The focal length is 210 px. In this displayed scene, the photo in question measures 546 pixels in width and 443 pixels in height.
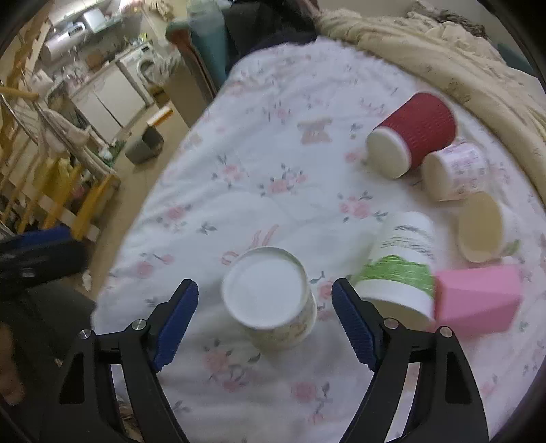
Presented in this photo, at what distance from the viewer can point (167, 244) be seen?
0.221 meters

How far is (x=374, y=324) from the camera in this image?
0.071 meters

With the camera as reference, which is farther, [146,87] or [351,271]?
[146,87]

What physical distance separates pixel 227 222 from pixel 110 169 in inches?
56.47

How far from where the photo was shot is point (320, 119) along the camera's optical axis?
28.2 centimetres

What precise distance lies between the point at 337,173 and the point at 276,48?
534mm

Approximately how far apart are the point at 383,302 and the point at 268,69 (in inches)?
20.38

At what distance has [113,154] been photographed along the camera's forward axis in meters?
1.574

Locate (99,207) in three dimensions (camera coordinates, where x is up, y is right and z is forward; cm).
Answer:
(14.3, -119.7, 117.1)

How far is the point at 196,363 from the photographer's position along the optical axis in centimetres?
15.7

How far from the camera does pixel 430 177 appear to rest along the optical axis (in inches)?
6.82

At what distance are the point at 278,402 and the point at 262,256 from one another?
12.9cm

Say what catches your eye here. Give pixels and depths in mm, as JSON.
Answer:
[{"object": "bed", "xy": [239, 191], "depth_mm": 250}, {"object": "bear-print cup", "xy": [273, 300], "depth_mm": 116}]

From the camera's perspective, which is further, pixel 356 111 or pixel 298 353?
pixel 356 111

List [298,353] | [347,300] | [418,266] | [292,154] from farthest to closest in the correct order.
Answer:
[292,154], [298,353], [418,266], [347,300]

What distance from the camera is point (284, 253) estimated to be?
0.434ft

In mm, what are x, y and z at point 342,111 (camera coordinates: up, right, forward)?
(184, 124, 283)

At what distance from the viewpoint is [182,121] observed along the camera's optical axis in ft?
4.681
